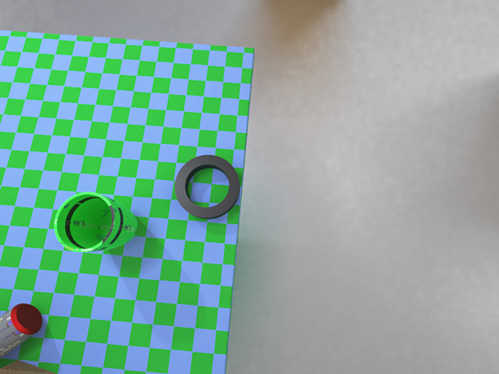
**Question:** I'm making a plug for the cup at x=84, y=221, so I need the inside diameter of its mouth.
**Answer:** 8 cm

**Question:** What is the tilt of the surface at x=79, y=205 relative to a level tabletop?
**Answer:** 88 deg

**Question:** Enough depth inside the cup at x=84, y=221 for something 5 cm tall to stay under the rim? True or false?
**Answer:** True

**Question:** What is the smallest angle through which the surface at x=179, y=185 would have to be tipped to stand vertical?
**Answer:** 90 deg

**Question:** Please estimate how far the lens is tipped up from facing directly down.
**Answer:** 12 deg

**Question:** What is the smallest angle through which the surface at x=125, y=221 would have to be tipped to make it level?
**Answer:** 87 deg

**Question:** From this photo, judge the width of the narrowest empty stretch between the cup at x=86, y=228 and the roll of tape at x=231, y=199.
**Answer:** 8 cm

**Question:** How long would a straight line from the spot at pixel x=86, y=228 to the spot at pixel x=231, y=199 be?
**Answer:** 24 cm

